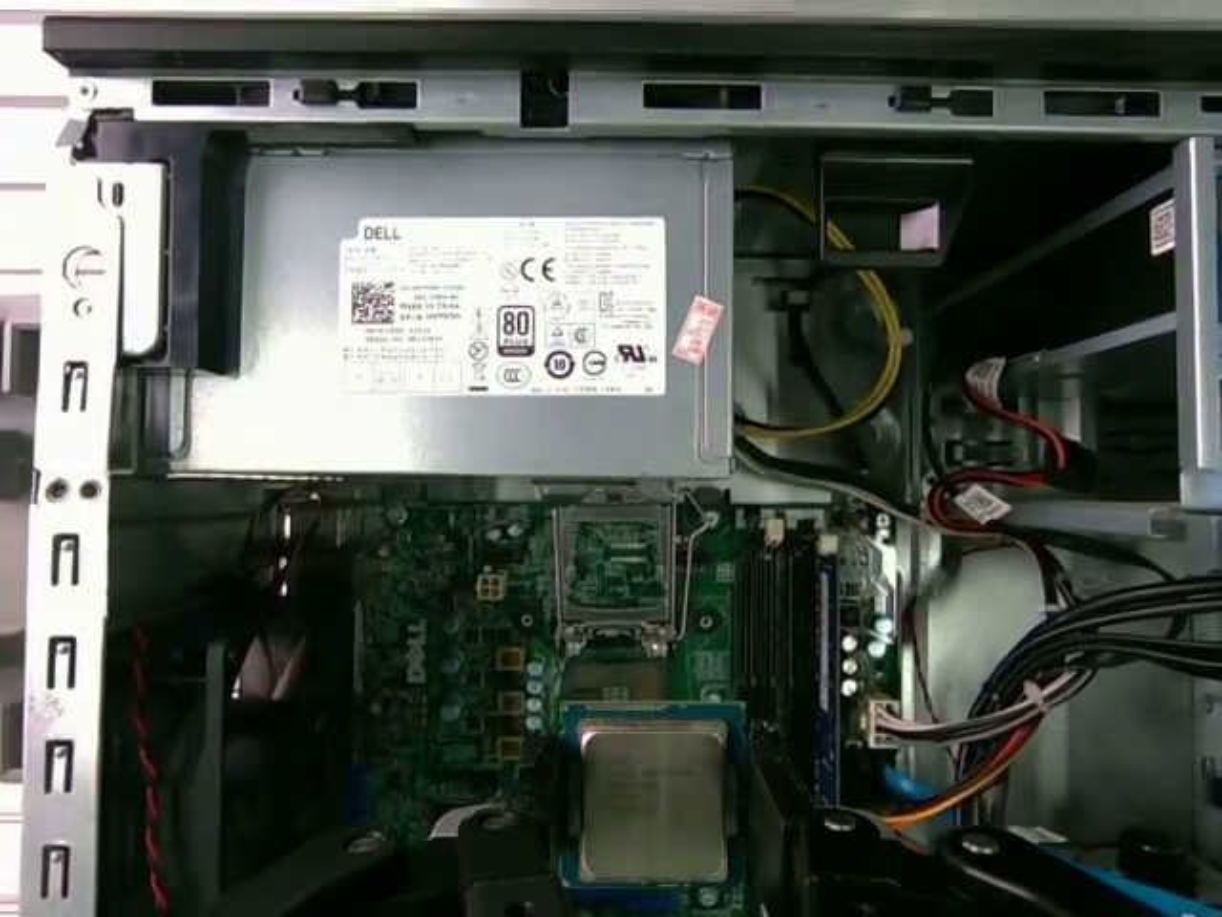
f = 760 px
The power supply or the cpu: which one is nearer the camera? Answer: the cpu
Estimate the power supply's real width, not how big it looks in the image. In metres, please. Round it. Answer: around 0.08 m
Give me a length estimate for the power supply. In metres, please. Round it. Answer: around 0.12 m
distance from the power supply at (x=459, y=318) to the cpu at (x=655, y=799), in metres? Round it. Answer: around 0.11 m
